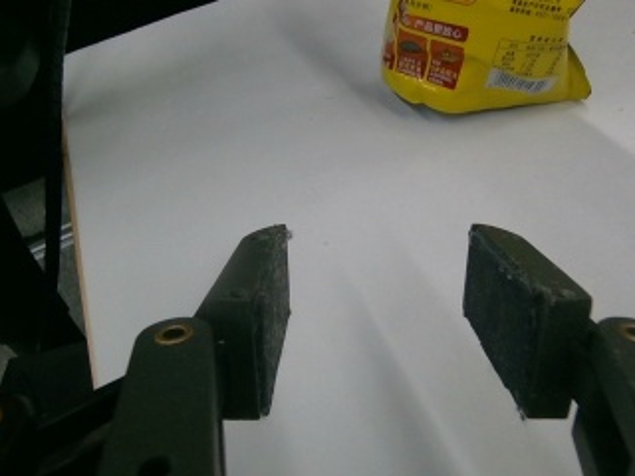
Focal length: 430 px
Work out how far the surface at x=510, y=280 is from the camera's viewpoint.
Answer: 0.080 meters.
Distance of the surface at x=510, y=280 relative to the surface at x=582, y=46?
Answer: 0.247 meters.
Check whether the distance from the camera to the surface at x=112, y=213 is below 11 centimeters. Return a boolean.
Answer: False
